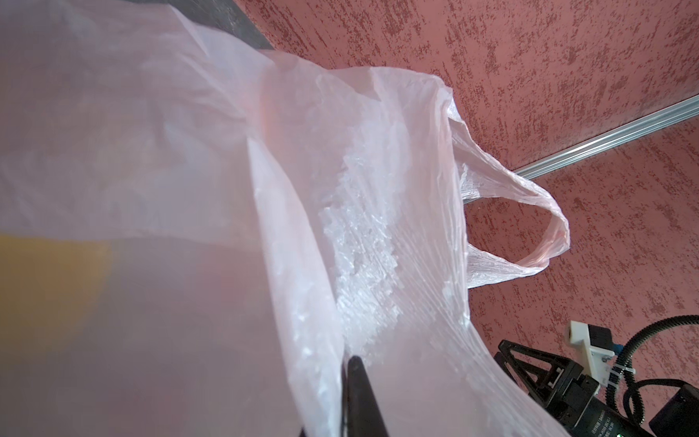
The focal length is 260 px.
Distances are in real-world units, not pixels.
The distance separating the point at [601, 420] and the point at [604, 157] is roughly 75.7 cm.
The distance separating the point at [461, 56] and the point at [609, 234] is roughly 61.2 cm.
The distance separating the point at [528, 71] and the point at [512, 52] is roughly 7.0 cm.
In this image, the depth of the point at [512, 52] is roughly 53.4 cm.
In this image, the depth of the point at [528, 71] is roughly 57.2 cm.
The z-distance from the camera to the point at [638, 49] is 55.7 cm.
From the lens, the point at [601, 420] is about 31.1 cm away.
